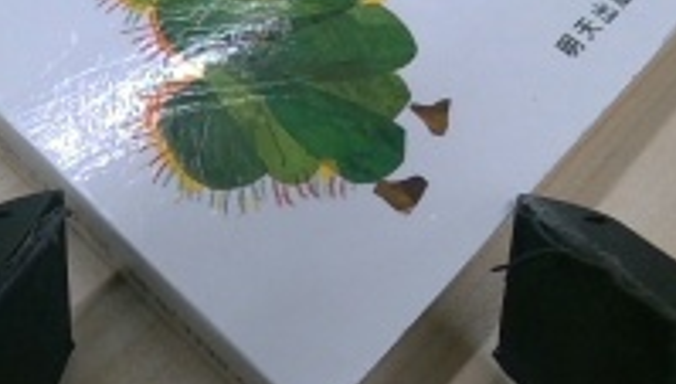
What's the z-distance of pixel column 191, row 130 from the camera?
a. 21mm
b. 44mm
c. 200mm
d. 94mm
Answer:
d
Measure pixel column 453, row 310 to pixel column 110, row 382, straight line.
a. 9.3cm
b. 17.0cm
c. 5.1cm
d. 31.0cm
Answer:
c
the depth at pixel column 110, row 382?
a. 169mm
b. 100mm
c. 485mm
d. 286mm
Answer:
b
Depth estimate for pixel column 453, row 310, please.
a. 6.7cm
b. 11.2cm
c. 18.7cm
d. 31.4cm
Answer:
b
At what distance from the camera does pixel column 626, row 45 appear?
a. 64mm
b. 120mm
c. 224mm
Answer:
b
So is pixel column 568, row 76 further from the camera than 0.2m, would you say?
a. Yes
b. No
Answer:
b
